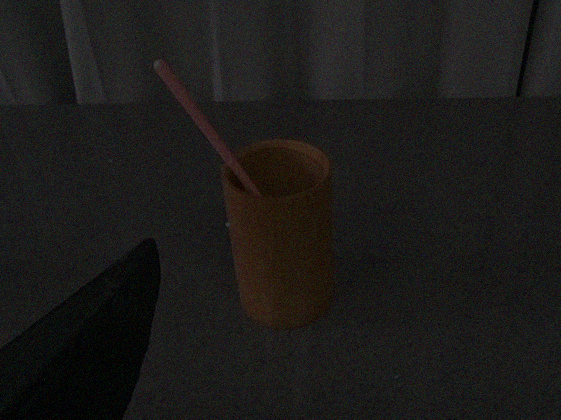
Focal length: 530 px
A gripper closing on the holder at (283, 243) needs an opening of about 74 millimeters.
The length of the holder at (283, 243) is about 145 millimeters.
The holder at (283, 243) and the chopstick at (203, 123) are 97 millimeters apart.
